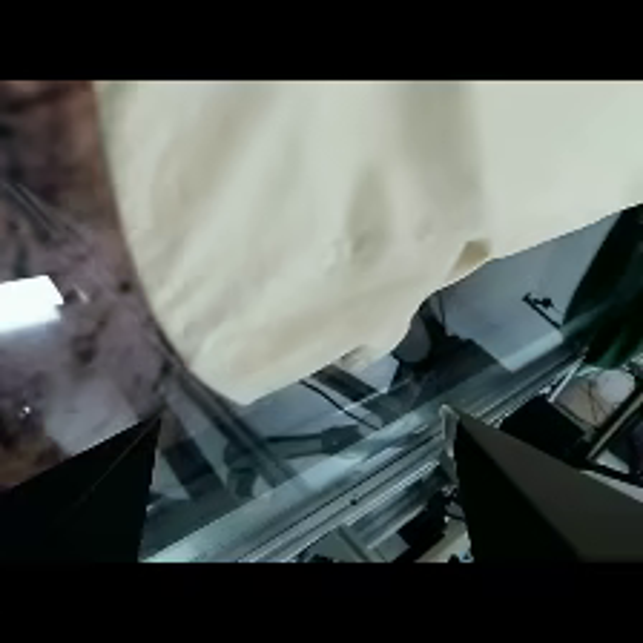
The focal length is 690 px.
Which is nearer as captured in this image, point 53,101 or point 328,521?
point 53,101

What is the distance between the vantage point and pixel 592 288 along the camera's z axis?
78.6 centimetres

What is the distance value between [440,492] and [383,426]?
0.30m

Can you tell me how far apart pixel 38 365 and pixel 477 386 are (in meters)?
0.52

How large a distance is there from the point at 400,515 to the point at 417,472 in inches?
4.73

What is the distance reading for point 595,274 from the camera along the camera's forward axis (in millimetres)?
755

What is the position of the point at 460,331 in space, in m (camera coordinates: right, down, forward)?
(0.130, -0.001, 0.556)

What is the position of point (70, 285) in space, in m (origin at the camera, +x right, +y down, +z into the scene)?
(-0.081, -0.016, 0.244)

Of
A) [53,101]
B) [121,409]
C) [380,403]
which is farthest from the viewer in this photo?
[380,403]

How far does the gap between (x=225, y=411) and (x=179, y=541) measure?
0.12 m

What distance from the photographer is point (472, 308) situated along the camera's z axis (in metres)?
0.54

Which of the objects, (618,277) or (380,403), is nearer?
(380,403)

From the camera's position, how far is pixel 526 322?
675mm

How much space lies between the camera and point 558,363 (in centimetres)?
89.2

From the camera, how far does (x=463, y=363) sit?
615 millimetres

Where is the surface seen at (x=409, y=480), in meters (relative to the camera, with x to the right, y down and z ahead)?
(0.109, 0.148, 0.687)

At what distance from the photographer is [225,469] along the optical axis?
42.2 cm

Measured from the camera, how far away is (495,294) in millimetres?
557

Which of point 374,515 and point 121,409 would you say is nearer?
point 121,409

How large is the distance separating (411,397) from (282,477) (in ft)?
0.46

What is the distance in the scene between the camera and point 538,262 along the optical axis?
23.05 inches

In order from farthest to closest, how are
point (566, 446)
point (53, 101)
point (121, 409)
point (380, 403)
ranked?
point (566, 446) → point (380, 403) → point (121, 409) → point (53, 101)

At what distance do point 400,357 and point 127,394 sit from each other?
0.24m
